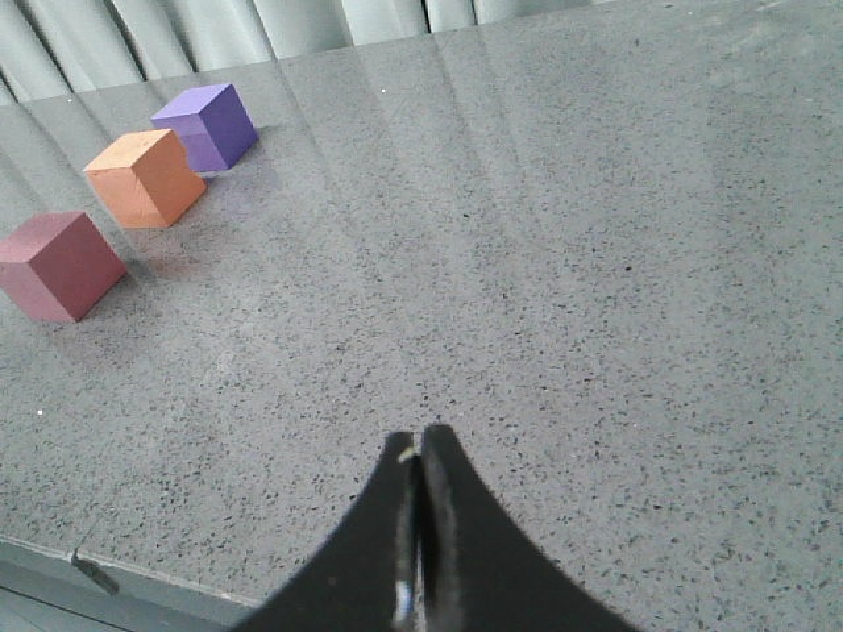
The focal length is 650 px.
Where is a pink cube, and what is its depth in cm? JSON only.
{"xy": [59, 266], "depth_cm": 47.1}
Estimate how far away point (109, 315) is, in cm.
48.0
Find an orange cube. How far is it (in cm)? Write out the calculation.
Position in the image: (141, 178)
Endpoints: (119, 139), (175, 220)
Size in pixels = √((175 - 119)² + (220 - 139)²) = 98 px
True size ≈ 8.6 cm
Distance from the camera = focal length × true size / size in pixels = 650 × 8.6 / 98 = 57.0 cm
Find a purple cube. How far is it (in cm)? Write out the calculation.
Position in the image: (208, 119)
Endpoints: (182, 92), (239, 157)
Size in pixels = √((239 - 182)² + (157 - 92)²) = 86 px
True size ≈ 8.1 cm
Distance from the camera = focal length × true size / size in pixels = 650 × 8.1 / 86 = 61.2 cm
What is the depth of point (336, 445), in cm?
32.4
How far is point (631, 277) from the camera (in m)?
0.35
